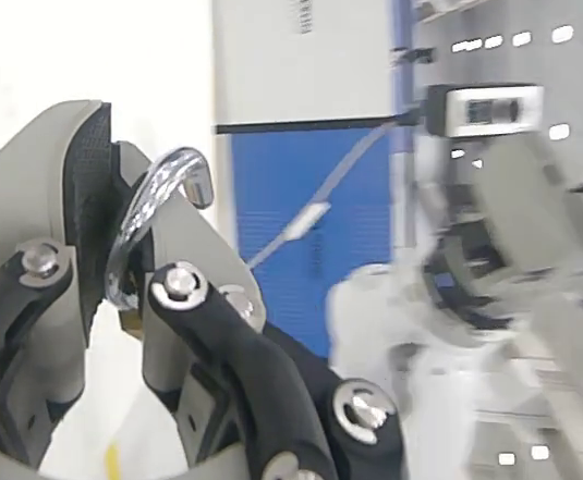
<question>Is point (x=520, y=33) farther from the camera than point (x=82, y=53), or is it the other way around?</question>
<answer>point (x=520, y=33)</answer>
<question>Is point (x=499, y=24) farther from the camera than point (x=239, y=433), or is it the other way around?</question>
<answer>point (x=499, y=24)</answer>
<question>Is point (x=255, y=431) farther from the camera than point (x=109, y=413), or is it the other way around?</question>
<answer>point (x=109, y=413)</answer>
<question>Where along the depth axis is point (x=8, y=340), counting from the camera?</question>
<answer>7.4 centimetres</answer>
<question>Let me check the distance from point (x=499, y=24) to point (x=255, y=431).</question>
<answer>652.4 centimetres</answer>
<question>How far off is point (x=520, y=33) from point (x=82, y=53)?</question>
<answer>634.1 centimetres</answer>
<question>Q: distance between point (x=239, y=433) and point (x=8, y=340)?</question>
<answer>3.6 centimetres</answer>
